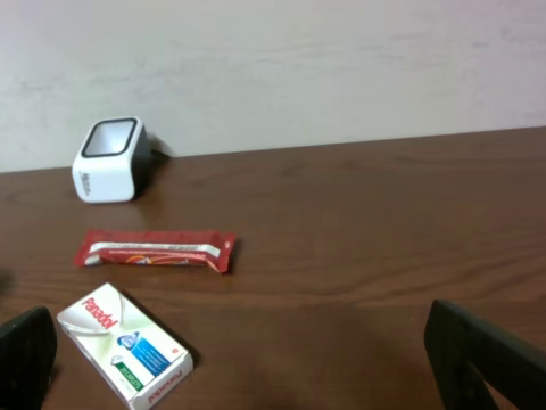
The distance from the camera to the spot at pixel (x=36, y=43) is 52 centimeters.
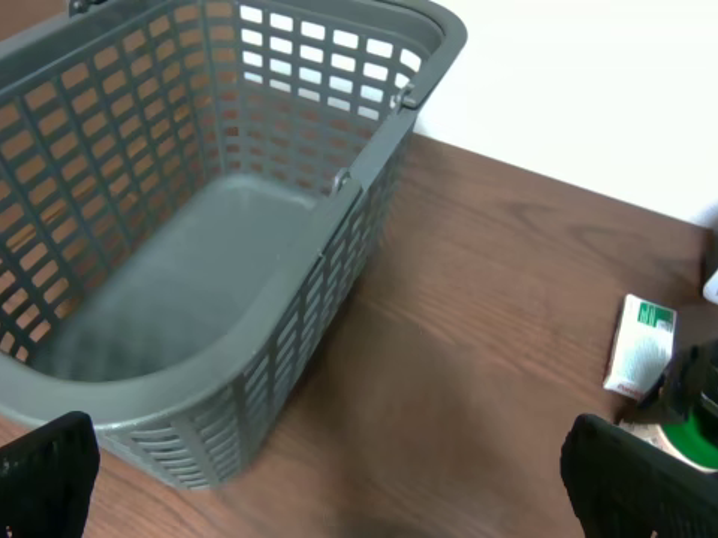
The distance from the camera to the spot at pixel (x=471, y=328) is 55 centimeters.
